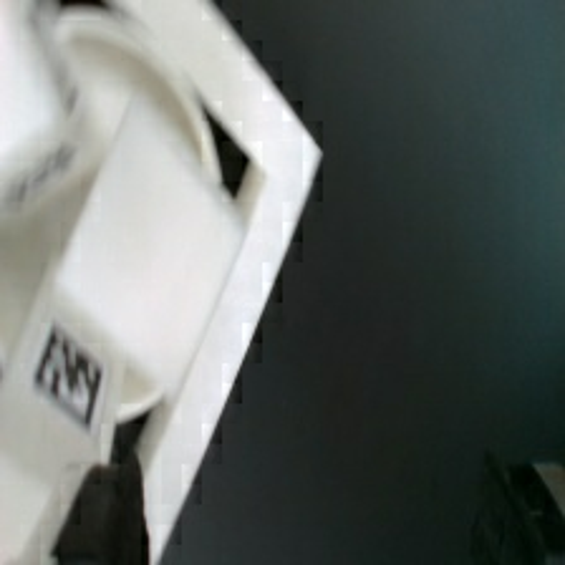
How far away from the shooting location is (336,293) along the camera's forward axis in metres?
0.233

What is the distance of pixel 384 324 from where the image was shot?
248mm

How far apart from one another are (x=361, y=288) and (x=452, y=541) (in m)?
0.153

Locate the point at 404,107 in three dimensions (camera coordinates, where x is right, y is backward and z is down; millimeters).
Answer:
(67, -225, -54)

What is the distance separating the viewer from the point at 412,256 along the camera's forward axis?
0.804 feet

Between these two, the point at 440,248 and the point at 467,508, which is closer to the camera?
the point at 440,248

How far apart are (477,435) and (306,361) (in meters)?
0.145

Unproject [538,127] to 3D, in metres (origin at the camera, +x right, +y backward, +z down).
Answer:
(0.162, -0.257, -0.054)

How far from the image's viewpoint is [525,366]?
0.968 ft

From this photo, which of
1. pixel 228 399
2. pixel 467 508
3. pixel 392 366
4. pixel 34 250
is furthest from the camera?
pixel 467 508

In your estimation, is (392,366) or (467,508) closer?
(392,366)

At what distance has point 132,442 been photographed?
0.206 metres

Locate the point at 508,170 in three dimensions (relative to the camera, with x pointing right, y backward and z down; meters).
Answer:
(0.142, -0.255, -0.039)

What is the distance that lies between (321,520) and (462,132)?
16.3 cm

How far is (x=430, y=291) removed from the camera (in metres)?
0.254

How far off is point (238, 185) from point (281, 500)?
0.117 meters

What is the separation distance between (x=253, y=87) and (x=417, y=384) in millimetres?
161

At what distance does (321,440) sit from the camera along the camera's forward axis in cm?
25.0

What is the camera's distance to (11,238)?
170 mm

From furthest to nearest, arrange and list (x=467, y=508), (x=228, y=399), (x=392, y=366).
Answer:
(x=467, y=508), (x=392, y=366), (x=228, y=399)

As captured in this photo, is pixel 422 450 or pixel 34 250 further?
pixel 422 450

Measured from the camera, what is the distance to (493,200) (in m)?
0.257

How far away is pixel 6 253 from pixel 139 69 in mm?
72
